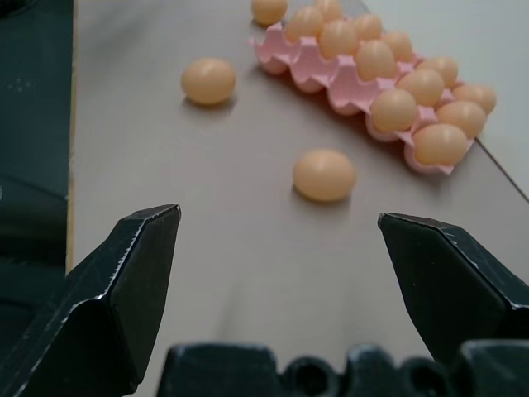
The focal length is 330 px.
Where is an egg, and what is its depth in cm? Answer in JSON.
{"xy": [208, 78], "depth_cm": 27.3}
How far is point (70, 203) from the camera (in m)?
0.22
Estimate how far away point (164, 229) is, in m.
0.09
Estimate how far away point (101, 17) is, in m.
0.37
